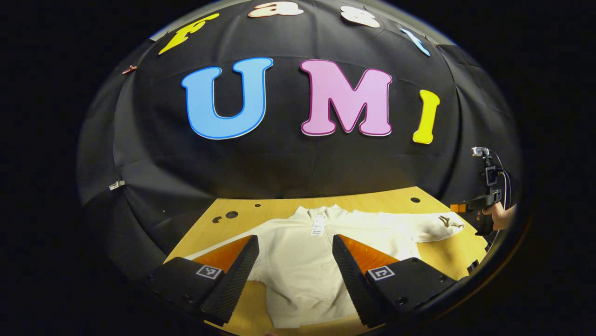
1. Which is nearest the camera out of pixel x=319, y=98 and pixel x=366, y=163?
pixel x=319, y=98
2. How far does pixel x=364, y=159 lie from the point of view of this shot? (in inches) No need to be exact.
22 inches
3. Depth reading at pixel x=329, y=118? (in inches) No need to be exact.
18 inches
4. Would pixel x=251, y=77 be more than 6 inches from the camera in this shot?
yes
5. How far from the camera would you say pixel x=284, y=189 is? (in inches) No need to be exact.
25 inches
